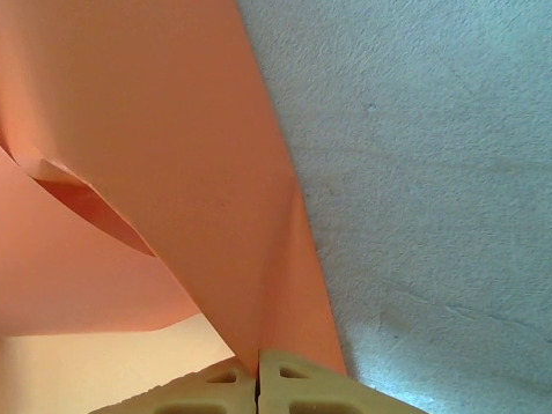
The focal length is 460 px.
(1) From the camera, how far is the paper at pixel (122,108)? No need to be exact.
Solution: about 7 centimetres
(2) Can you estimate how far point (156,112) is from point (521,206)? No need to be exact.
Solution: about 7 centimetres
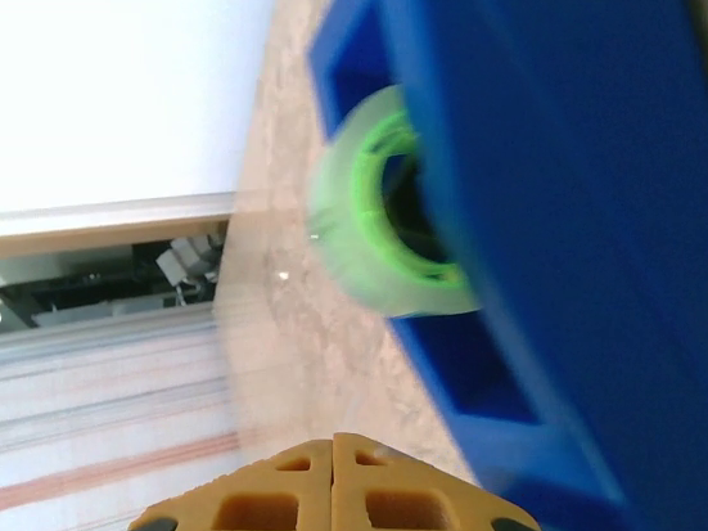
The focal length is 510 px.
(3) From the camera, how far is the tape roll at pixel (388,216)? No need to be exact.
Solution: about 9 centimetres
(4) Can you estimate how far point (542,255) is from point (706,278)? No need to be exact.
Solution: about 3 centimetres
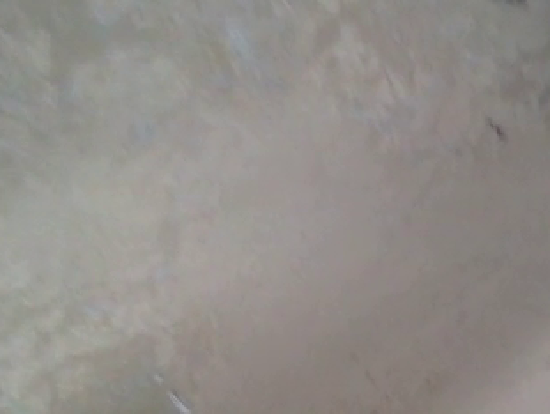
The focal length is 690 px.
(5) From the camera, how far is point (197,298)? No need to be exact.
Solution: about 25 centimetres
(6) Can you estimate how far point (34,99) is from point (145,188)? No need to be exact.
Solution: about 5 centimetres
